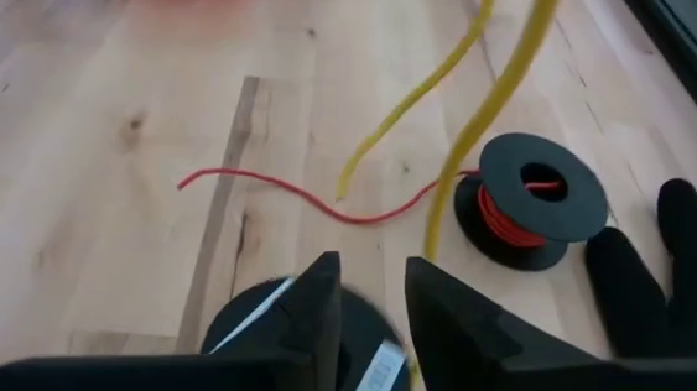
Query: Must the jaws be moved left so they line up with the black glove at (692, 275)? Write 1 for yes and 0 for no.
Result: 0
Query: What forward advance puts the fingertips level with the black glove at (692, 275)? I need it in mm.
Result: 87
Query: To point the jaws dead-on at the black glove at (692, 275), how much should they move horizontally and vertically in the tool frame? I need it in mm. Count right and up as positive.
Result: (176, -53)
